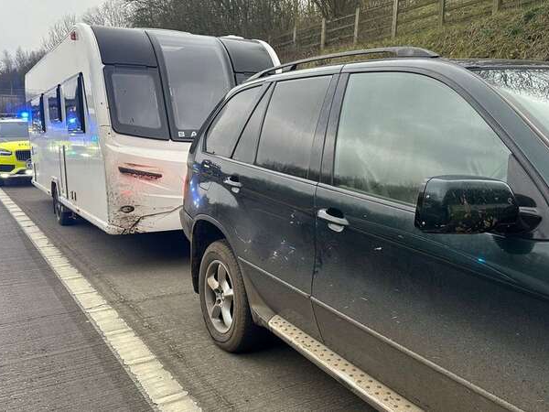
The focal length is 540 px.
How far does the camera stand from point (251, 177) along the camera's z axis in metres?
3.38

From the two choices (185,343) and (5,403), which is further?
(185,343)

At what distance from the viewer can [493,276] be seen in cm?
184

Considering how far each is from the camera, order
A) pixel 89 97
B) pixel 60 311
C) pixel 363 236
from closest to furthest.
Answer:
pixel 363 236
pixel 60 311
pixel 89 97

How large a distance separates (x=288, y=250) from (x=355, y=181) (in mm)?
612

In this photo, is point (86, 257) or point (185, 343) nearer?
point (185, 343)

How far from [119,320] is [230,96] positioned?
6.64 feet

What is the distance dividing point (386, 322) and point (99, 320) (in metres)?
2.90

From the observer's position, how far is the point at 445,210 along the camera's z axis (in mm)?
1783

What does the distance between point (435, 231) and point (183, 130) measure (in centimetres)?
490

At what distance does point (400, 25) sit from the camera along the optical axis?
54.8 ft

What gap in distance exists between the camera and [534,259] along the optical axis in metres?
1.74

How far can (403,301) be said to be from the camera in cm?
219

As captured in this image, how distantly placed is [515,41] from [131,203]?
916cm

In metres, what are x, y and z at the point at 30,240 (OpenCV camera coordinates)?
(-3.48, 0.49, 7.69)

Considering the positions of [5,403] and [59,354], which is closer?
[5,403]

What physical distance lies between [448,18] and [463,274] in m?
14.4

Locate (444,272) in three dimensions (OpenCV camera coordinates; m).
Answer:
(0.63, 0.24, 2.01)

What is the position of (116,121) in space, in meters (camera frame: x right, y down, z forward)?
(-1.76, -0.95, 6.04)

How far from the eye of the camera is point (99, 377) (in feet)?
11.3

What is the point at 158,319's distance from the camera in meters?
4.47

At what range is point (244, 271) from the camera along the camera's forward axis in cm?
347

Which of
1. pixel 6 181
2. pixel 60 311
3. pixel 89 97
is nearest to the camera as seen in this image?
pixel 60 311
